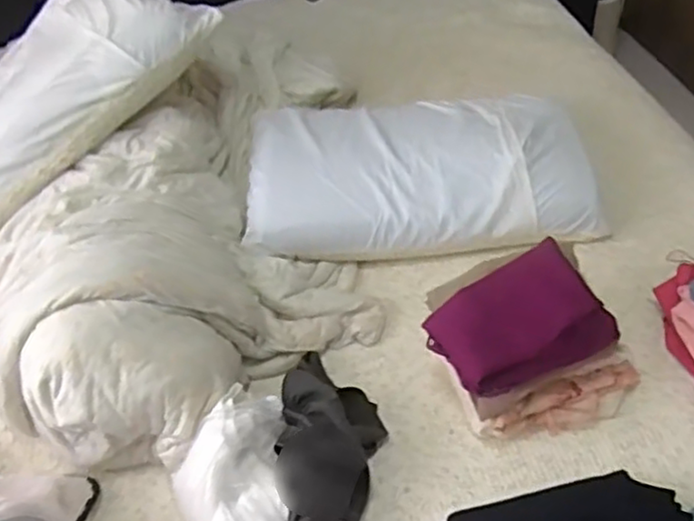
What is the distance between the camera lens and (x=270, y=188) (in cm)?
133.8

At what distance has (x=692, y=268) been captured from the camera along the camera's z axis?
1.13 m

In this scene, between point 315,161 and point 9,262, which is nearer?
point 9,262

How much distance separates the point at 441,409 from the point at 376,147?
539 millimetres

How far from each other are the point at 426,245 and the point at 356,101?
55.4 centimetres

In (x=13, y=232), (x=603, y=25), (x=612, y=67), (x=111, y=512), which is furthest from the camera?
(x=603, y=25)

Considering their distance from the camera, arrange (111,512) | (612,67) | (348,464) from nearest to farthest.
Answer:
1. (348,464)
2. (111,512)
3. (612,67)

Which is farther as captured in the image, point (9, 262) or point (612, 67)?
point (612, 67)

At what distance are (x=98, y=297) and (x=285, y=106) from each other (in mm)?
668

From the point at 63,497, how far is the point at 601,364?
799 millimetres

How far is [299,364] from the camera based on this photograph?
1123 mm

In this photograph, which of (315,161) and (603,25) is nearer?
(315,161)

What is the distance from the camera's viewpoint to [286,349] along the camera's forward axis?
117.3 centimetres

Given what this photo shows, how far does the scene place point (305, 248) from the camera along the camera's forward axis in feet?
4.27

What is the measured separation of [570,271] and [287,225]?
527mm

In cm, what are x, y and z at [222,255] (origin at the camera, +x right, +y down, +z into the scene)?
(-20.0, -0.7, 121.8)

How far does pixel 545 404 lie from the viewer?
39.39 inches

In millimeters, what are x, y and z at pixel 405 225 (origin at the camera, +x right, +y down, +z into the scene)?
(108, -63, 1271)

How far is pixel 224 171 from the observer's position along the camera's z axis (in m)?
1.49

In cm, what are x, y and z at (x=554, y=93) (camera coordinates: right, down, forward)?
(49.6, -39.9, 165.6)

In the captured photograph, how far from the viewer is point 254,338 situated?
1147 millimetres

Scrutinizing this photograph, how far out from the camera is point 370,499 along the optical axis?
100.6 centimetres

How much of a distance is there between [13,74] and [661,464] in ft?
4.40
